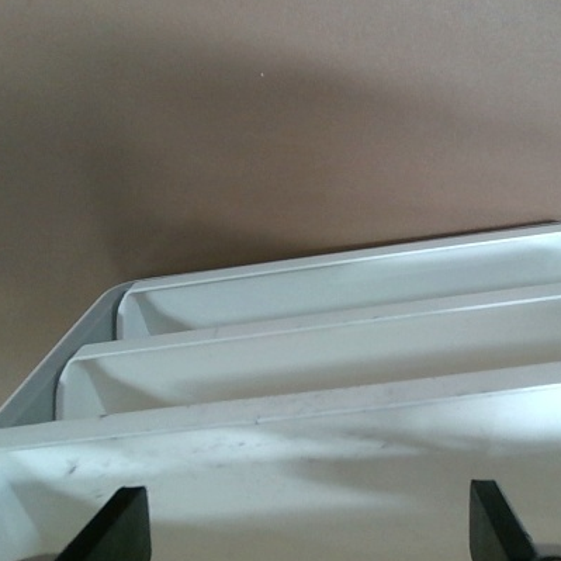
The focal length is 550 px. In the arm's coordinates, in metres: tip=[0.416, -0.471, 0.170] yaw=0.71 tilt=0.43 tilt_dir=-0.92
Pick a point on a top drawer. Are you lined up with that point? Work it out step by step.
Top drawer: at (345, 430)
Where the gripper would land: (317, 448)
Gap right in the image ≈ 0.009 m
Gap up in the image ≈ 0.006 m
Image right, in the arm's axes = (cos(yaw), sin(yaw)) = (cos(0.71), sin(0.71)) = (0.758, 0.652)
Image up, in the arm's axes = (-sin(yaw), cos(yaw)) = (-0.652, 0.758)
Move = gap right * image right + gap up * image up = 0.009 * (0.758, 0.652) + 0.006 * (-0.652, 0.758) = (0.003, 0.010) m
Target = tip + move = (0.416, -0.471) + (0.003, 0.010) = (0.419, -0.461) m
Distance to move = sqrt(0.003^2 + 0.010^2) = 0.010 m
Lined up (within 0.02 m)? 0.010 < 0.02, so yes
